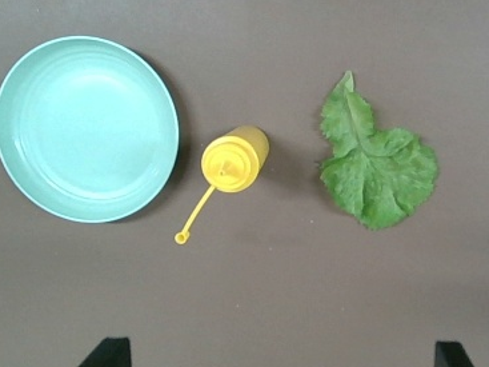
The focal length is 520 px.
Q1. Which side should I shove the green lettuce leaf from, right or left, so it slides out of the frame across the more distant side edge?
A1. right

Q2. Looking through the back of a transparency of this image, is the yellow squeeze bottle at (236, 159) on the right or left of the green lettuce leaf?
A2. right

